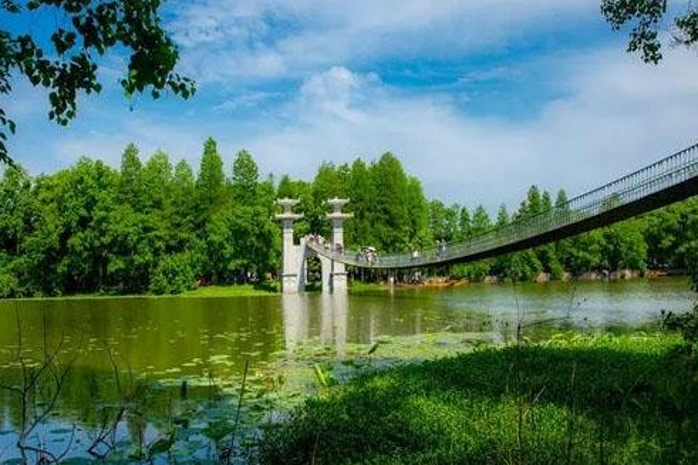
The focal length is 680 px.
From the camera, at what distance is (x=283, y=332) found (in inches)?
628

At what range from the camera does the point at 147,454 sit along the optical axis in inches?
214

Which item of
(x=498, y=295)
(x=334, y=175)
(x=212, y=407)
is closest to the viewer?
(x=212, y=407)

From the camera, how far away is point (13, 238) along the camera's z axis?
1822 inches

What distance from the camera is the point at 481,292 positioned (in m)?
37.2

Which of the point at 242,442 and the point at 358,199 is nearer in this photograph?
the point at 242,442

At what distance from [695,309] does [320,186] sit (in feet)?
162

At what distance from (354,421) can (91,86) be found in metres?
3.35

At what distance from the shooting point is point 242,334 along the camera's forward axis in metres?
15.3

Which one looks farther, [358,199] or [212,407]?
[358,199]

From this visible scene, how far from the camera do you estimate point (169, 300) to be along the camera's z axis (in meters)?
34.4

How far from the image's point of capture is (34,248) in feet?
140

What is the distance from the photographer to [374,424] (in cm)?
553

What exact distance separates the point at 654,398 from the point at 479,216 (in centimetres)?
6273

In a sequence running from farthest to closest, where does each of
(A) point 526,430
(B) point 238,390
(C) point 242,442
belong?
(B) point 238,390, (C) point 242,442, (A) point 526,430

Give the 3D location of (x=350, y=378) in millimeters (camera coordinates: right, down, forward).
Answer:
(19, 1846, 8680)

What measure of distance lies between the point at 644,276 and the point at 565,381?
188 ft

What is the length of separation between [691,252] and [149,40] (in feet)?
10.6

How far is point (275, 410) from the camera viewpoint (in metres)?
7.19

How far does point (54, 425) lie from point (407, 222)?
46.4 metres

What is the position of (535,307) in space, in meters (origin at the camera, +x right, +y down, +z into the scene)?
(6.18, 2.50, 22.72)

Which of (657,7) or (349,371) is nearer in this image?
(657,7)

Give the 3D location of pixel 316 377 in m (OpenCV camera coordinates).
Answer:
(-0.43, 1.92, 9.12)
